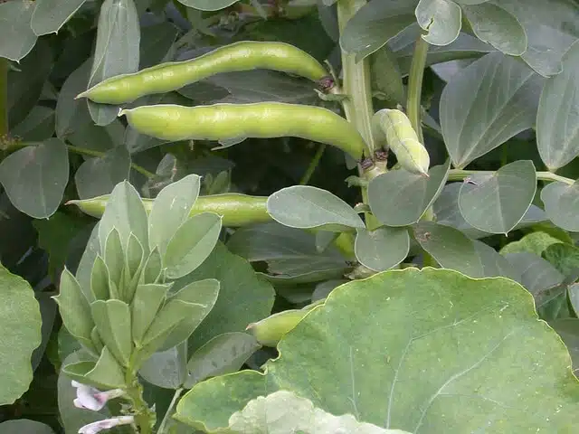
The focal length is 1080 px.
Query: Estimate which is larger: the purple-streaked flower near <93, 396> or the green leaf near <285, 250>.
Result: The green leaf.
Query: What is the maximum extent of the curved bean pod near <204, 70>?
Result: 147 mm.
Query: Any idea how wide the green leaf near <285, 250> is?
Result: 31 mm.
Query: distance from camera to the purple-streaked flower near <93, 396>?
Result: 526 mm.
